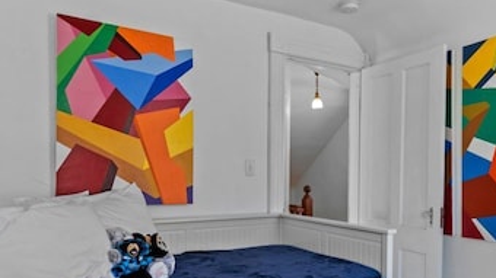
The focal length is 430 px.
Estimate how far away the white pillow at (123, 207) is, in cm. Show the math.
Edge pixels: (80, 197), (157, 229)
True span ~ 41.3 cm
Apparent span = sqrt((157 - 80)**2 + (229 - 197)**2) = 83 px
Distance = focal length * true span / apparent span = 430 * 41.3 / 83 = 214.0 cm
